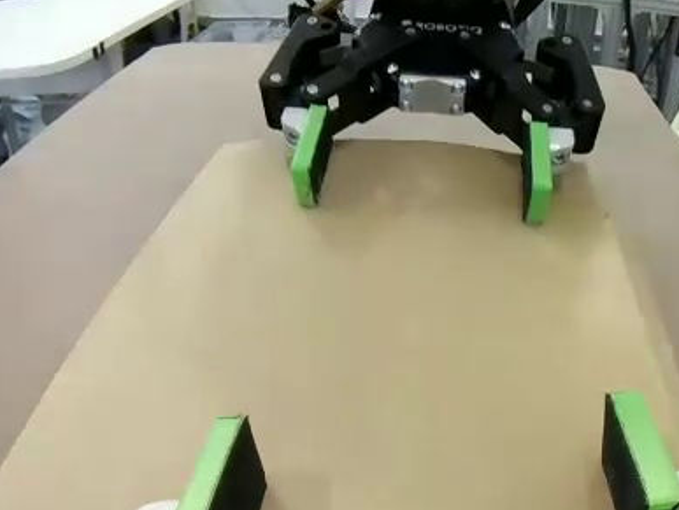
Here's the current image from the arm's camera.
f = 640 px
Seen from the camera, the spot at pixel (302, 346) lies at a depth of 195 millimeters.
The camera sees the spot at pixel (411, 83) at a depth of 277 millimeters.
The real-world distance between the spot at pixel (62, 242) and the spot at pixel (411, 83) is approximately 259 millimeters.
Between the spot at pixel (6, 137) and the spot at pixel (62, 242), the more distant from the lens is the spot at pixel (6, 137).
The photo places the spot at pixel (88, 339) at a depth of 202 millimeters.
From the viewpoint of this photo, the spot at pixel (553, 77) is 276 millimeters away.
